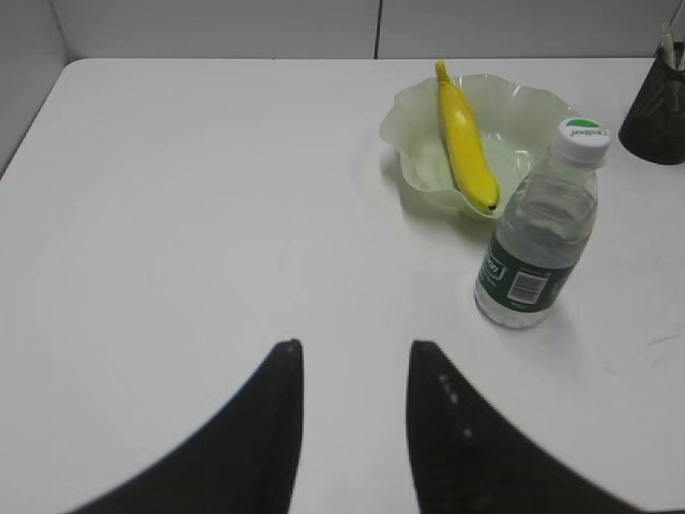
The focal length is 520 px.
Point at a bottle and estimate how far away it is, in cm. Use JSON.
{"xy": [541, 236], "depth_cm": 34.9}
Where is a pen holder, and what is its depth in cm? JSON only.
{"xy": [653, 129], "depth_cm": 55.4}
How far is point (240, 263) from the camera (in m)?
0.451
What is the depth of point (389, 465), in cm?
34.1
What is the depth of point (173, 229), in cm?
47.6
